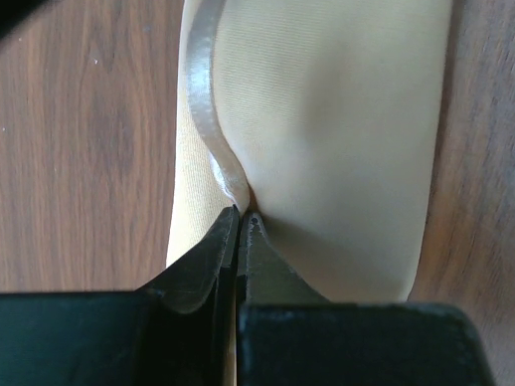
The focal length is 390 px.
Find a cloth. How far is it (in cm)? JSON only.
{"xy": [313, 35], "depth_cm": 12.1}
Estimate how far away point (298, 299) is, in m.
0.071
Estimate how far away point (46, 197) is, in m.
0.223
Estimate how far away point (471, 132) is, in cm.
11.4
